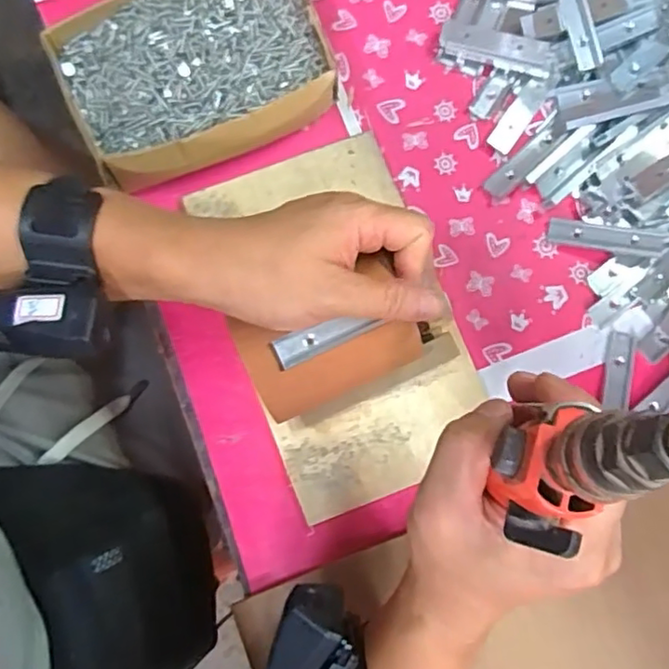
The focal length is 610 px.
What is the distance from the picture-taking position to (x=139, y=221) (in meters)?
0.32

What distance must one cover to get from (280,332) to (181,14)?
0.24 metres

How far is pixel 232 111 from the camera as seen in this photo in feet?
1.35

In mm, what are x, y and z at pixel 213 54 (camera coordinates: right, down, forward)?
(-79, -187, 422)

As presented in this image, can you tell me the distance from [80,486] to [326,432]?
0.674 ft

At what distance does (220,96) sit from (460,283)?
0.678 feet

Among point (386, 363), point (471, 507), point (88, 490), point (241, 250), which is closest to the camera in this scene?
point (471, 507)

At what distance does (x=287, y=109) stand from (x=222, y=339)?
0.16m

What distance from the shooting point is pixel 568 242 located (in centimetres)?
43.4

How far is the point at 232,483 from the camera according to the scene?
1.376ft

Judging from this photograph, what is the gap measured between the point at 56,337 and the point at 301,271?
125 mm

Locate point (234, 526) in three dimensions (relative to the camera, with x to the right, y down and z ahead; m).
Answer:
(-0.066, 0.130, 0.413)

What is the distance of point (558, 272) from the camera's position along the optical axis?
0.44m

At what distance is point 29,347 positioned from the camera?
0.32 metres

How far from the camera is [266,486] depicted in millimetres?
417

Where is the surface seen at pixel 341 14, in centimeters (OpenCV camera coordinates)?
(0.7, -24.3, 47.3)

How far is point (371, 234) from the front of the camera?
33.0 cm

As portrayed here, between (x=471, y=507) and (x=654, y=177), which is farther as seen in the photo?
(x=654, y=177)

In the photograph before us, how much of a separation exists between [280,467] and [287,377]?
93 millimetres

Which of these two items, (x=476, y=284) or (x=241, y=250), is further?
(x=476, y=284)

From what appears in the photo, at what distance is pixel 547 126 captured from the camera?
1.459 feet

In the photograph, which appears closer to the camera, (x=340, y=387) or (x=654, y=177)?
(x=340, y=387)

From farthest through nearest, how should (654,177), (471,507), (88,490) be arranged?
(88,490) > (654,177) > (471,507)
